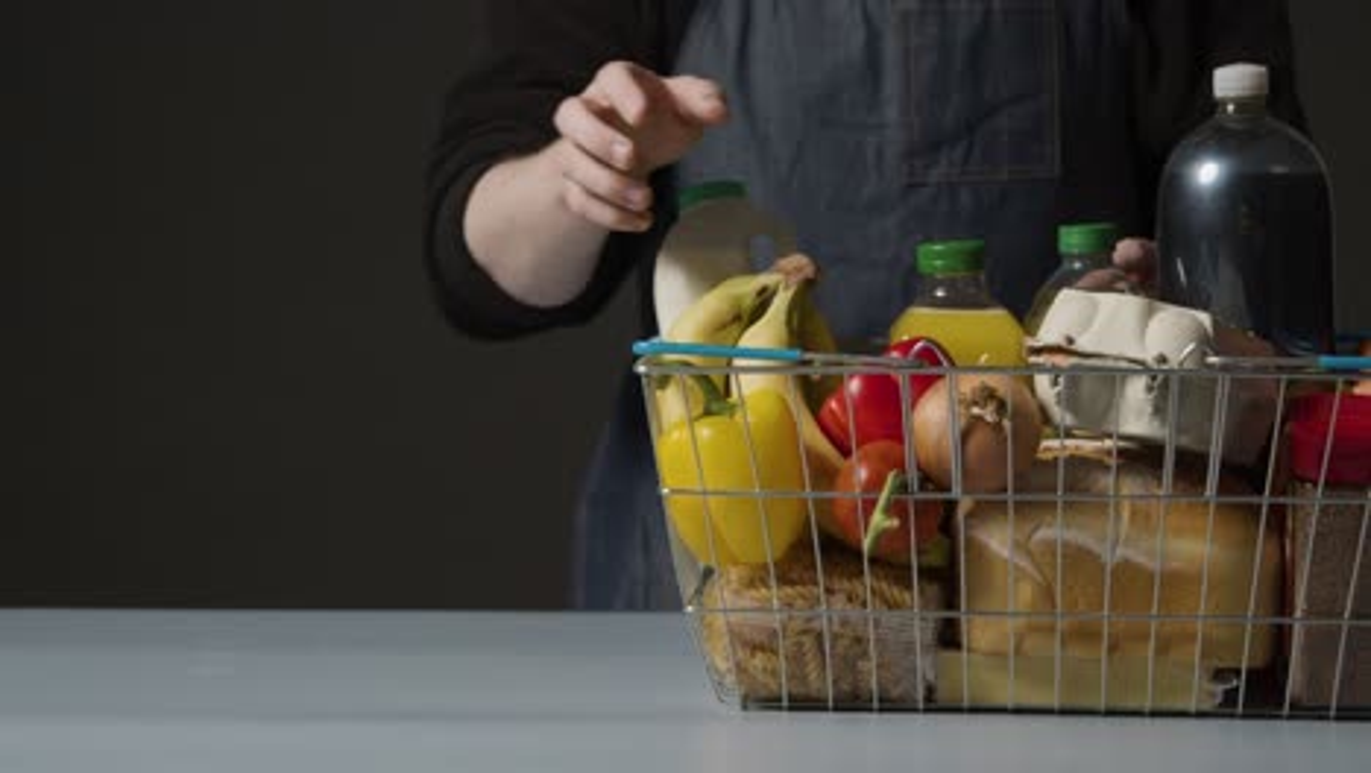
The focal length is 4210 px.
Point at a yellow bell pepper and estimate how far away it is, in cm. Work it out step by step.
Position in the image: (733, 478)
Endpoints: (707, 379), (742, 563)
Apparent span = sqrt((742 - 707)^2 + (563 - 379)^2) = 187 px
Real span ≈ 10.2 cm
Depth = focal length * real span / apparent span = 4210 * 10.2 / 187 = 229.6 cm
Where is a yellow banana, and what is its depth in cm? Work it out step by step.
Position in the image: (777, 376)
Endpoints: (777, 262), (812, 487)
Apparent span = sqrt((812 - 777)^2 + (487 - 262)^2) = 228 px
Real span ≈ 12.8 cm
Depth = focal length * real span / apparent span = 4210 * 12.8 / 228 = 236.4 cm
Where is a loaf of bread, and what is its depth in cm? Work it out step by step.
Position in the image: (1120, 566)
Endpoints: (965, 560), (1278, 575)
Apparent span = sqrt((1278 - 965)^2 + (575 - 560)^2) = 313 px
Real span ≈ 16.9 cm
Depth = focal length * real span / apparent span = 4210 * 16.9 / 313 = 227.3 cm
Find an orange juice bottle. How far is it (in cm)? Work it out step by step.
Position in the image: (959, 308)
Endpoints: (921, 244), (1006, 367)
Apparent span = sqrt((1006 - 921)^2 + (367 - 244)^2) = 150 px
Real span ≈ 8.5 cm
Depth = focal length * real span / apparent span = 4210 * 8.5 / 150 = 238.6 cm
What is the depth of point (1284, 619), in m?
2.257
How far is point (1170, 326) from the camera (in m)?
2.263
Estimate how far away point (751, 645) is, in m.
2.311
